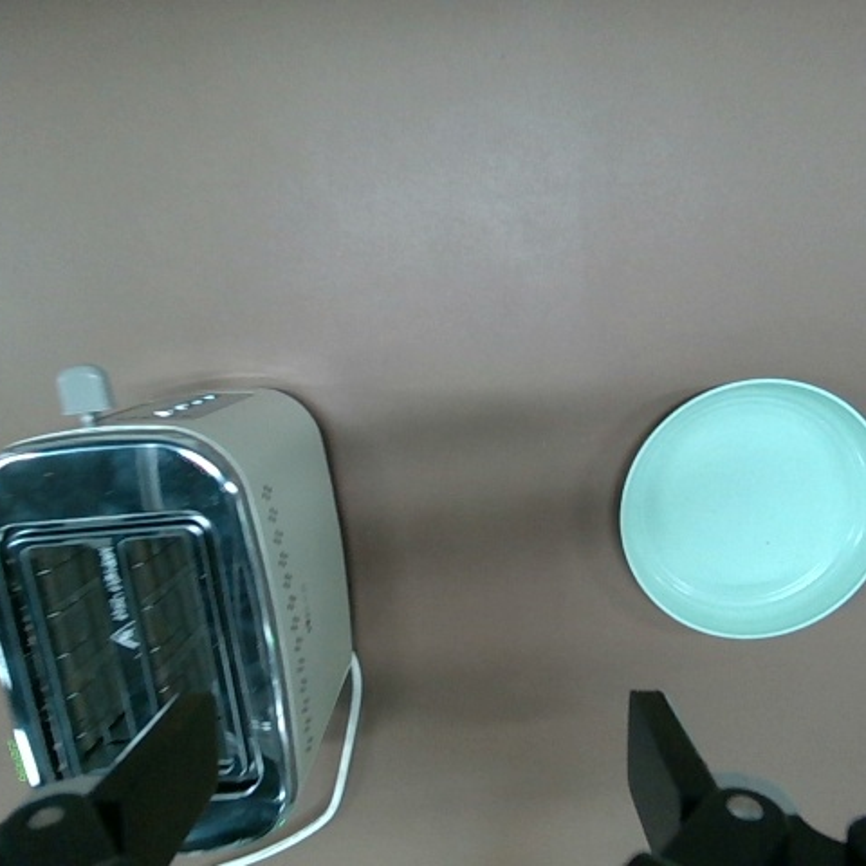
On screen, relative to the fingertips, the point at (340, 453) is higher.
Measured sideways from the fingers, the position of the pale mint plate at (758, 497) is 22.7 centimetres to the right.
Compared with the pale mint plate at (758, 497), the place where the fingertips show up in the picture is lower.
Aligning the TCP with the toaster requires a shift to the left.
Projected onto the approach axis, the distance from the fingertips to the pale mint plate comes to 35.9 centimetres.
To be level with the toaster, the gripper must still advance 20.3 centimetres.
